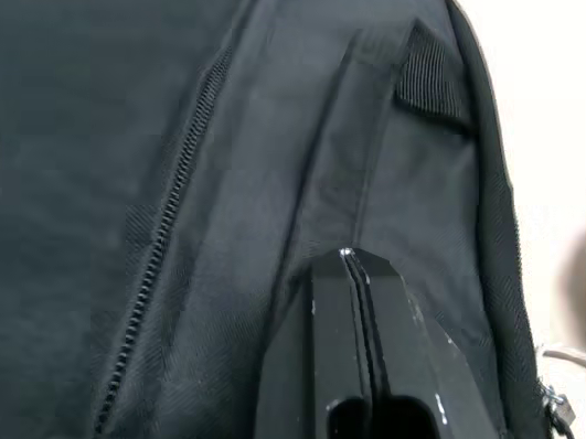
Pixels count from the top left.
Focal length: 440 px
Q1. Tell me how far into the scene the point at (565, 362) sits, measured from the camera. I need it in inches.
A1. 4.5 in

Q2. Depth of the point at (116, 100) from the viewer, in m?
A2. 0.121 m

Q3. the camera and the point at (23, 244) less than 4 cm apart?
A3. No

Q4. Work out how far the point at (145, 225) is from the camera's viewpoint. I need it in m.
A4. 0.098 m

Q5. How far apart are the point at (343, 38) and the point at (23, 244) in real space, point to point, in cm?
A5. 11.4 cm

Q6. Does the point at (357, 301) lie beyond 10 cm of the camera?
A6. No

